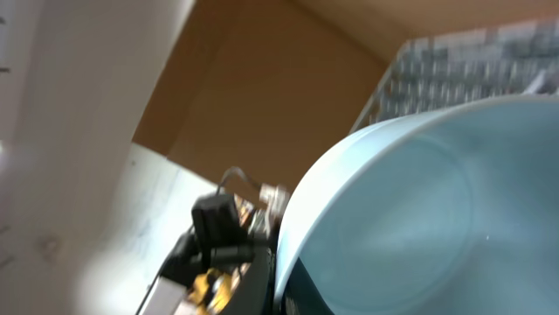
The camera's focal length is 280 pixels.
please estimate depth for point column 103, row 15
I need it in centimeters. ~232.9 cm
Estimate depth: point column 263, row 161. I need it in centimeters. ~100.4 cm
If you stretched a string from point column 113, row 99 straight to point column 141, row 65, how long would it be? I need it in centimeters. ~40.4 cm
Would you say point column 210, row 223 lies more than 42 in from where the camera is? no
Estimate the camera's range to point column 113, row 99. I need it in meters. ~2.498 m
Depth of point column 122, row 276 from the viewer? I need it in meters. ~2.925 m
